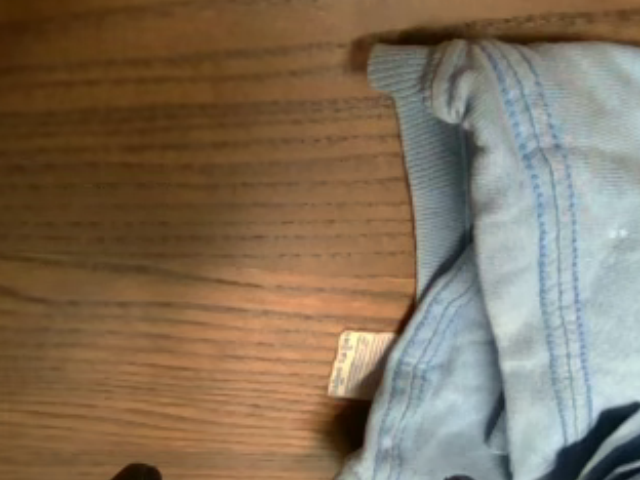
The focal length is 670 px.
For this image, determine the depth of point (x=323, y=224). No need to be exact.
19cm
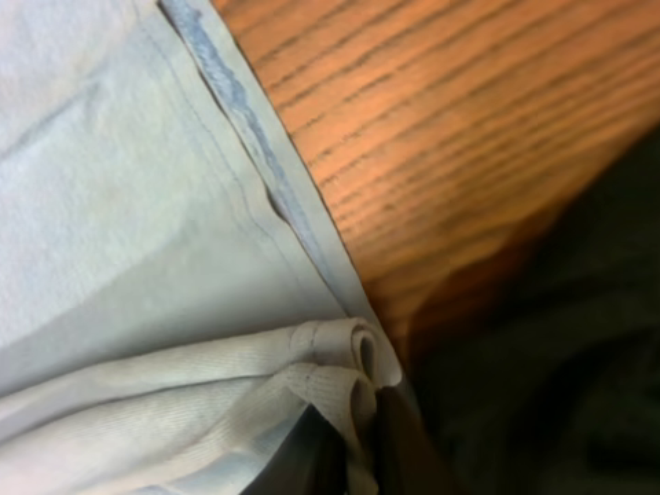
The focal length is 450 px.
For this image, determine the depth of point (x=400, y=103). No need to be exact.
16cm
